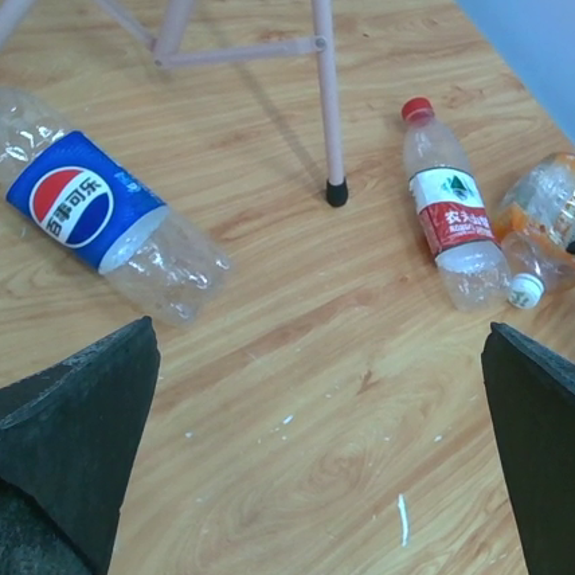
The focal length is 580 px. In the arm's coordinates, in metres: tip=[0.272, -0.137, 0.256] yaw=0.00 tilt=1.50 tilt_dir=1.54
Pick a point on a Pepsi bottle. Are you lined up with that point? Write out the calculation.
Pepsi bottle: at (35, 157)
Going straight down, the gripper lands at: (149, 514)
Error right in the image ~ -0.114 m
Error up in the image ~ 0.193 m
Image right, in the arm's axes = (cos(yaw), sin(yaw)) = (cos(0.00), sin(0.00)) = (1.000, 0.000)
Image up, in the arm's axes = (-sin(yaw), cos(yaw)) = (0.000, 1.000)
Move = error right * image right + error up * image up = -0.114 * (1.000, 0.000) + 0.193 * (0.000, 1.000) = (-0.114, 0.193) m
New position = tip + move = (0.272, -0.137) + (-0.114, 0.193) = (0.158, 0.056) m
Distance to move = sqrt((-0.114)**2 + 0.193**2) = 0.224 m
Lined up (within 0.02 m)? 0.224 >= 0.02, so no
